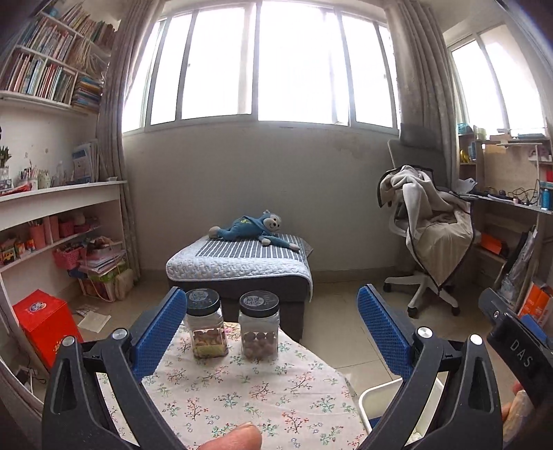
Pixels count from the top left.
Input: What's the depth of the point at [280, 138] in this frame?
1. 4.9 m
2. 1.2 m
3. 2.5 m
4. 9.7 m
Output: 2
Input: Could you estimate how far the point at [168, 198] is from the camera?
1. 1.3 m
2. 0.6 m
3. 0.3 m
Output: 1
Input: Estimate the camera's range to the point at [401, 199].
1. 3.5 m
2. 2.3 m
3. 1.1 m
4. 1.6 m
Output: 3
